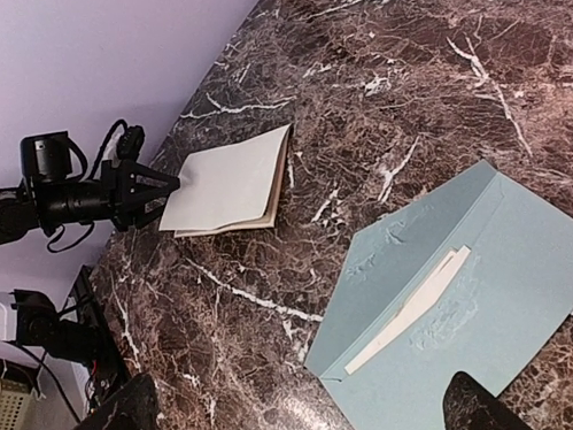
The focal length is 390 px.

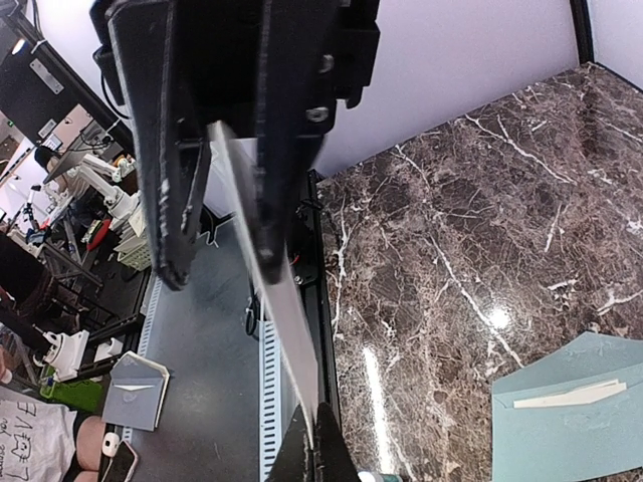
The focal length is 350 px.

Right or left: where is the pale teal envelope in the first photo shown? right
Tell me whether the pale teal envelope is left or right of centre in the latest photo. right
